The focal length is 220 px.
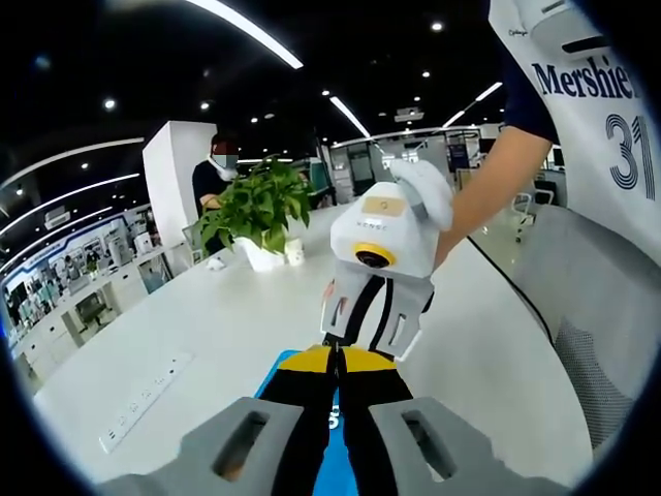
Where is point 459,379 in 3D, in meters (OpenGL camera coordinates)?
(0.144, -0.150, -0.187)

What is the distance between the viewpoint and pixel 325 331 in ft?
0.58

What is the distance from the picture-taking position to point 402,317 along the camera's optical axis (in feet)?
0.54

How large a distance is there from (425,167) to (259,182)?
0.55m

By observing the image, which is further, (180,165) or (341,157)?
(341,157)

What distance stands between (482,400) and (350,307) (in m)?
0.18

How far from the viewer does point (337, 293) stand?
187 millimetres

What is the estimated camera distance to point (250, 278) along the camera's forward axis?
0.64 meters

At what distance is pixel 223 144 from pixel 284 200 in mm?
1003

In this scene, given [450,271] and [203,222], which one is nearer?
[450,271]

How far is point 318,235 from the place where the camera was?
97.9 cm

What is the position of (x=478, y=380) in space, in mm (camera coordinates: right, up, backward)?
(165, -151, -173)

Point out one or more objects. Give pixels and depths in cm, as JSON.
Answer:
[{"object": "potted plant", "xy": [257, 212], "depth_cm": 56.5}]

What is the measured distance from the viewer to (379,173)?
5.05 m

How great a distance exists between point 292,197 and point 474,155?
19.226 feet

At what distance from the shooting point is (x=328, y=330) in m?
0.18

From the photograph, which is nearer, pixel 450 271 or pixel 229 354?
pixel 229 354

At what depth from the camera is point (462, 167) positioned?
15.409ft
